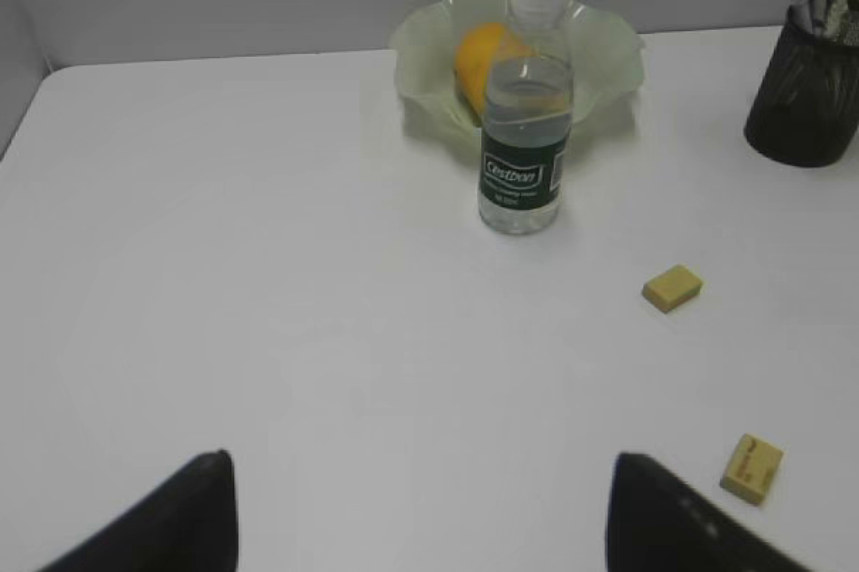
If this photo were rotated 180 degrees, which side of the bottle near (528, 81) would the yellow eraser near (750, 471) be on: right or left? Left
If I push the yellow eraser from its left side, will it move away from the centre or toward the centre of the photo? Away from the centre
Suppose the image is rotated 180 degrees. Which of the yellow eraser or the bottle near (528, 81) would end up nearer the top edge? The yellow eraser
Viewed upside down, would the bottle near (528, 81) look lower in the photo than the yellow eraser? Yes
